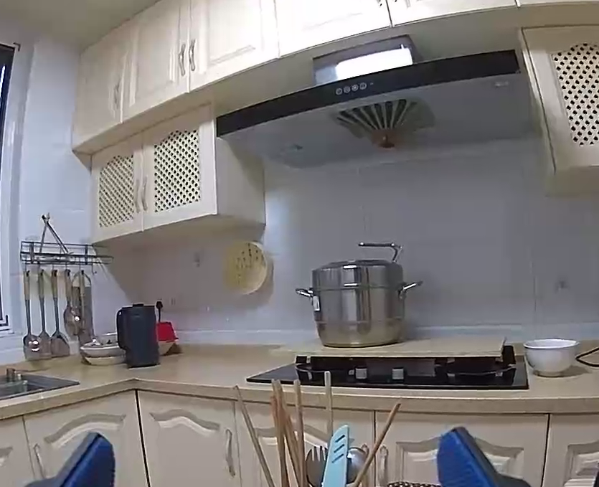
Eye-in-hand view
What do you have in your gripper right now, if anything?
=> I'm not holding anything.
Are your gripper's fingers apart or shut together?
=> The gripper is open, with its two blue fingers spread apart.
Where along the depth axis is the hob at (x=388, y=371), counting from the camera?
=> 106.8 centimeters
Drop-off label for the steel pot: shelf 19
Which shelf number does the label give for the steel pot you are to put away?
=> Shelf 19
How much distance separates the camera from the steel pot at (x=361, y=302)?
=> 122.0 centimeters
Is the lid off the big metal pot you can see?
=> No, it's on.
